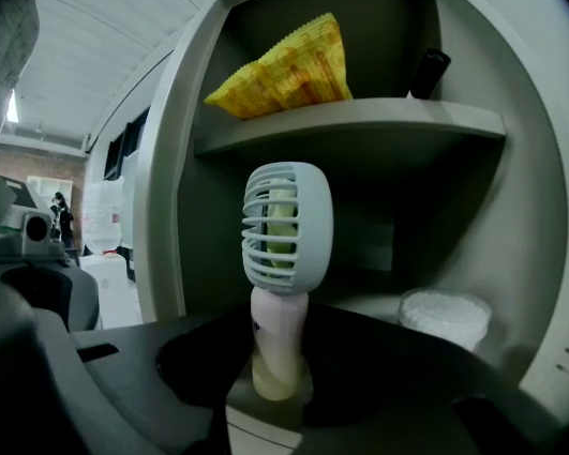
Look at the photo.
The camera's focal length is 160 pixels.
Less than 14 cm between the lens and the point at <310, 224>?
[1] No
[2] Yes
2
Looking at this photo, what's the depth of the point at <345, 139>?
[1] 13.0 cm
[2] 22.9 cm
1
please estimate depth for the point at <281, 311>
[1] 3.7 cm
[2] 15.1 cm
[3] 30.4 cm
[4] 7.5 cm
4
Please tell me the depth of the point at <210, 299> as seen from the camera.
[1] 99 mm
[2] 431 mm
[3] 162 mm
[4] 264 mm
3
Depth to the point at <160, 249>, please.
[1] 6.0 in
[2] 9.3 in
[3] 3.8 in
3
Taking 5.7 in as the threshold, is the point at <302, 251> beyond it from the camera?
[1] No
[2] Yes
1
